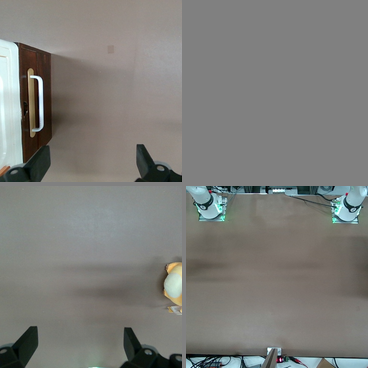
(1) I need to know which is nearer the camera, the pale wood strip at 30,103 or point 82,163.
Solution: the pale wood strip at 30,103
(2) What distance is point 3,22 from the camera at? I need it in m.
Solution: 0.579 m
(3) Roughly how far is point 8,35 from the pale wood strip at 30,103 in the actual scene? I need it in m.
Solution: 0.314 m
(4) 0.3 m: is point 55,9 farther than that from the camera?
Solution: yes
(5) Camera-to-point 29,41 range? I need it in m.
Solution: 0.578 m
